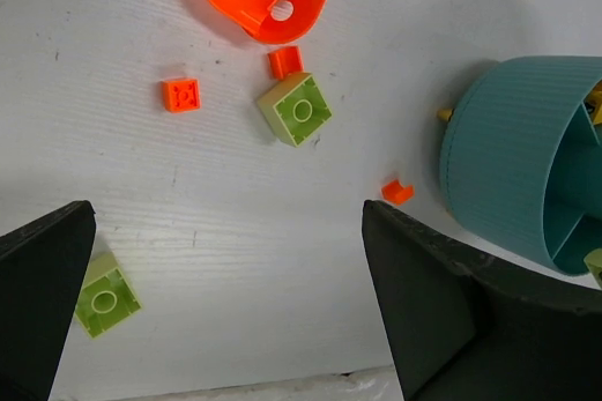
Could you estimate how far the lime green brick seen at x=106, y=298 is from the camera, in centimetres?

Approx. 23.9 cm.

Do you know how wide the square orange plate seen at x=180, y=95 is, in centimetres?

Approx. 1.9 cm.

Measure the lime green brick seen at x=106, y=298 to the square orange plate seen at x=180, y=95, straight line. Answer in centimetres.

Approx. 11.5 cm.

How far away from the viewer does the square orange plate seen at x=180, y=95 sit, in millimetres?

Approx. 238 mm.

